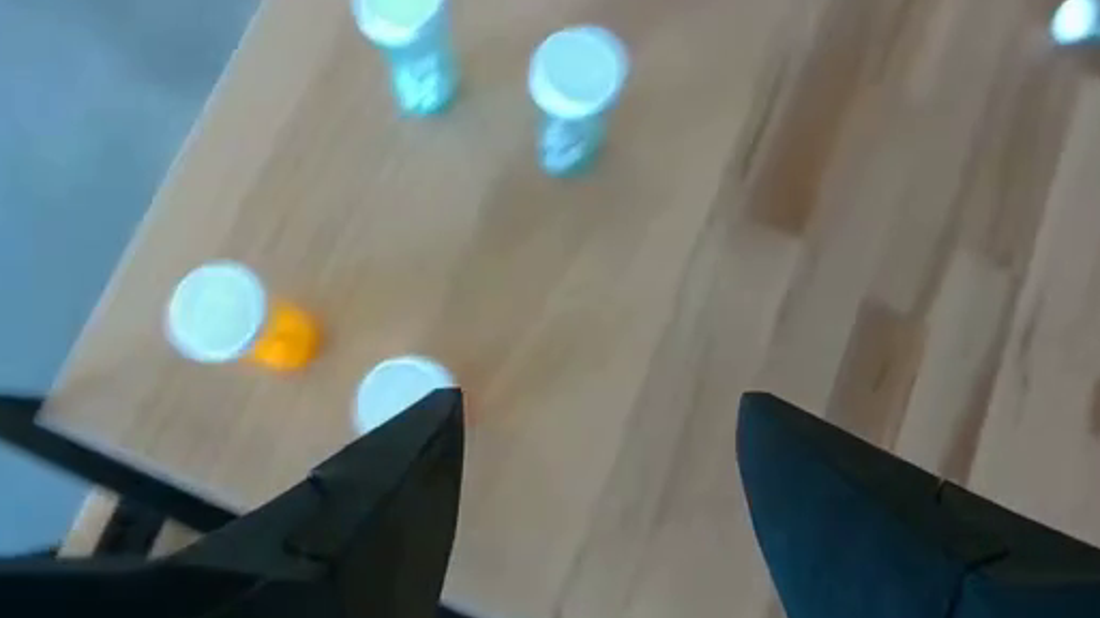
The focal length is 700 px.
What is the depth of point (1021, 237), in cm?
41.9
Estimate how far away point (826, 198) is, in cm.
42.2
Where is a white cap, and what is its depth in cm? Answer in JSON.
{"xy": [577, 69], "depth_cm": 20.9}
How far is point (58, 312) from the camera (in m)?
1.211
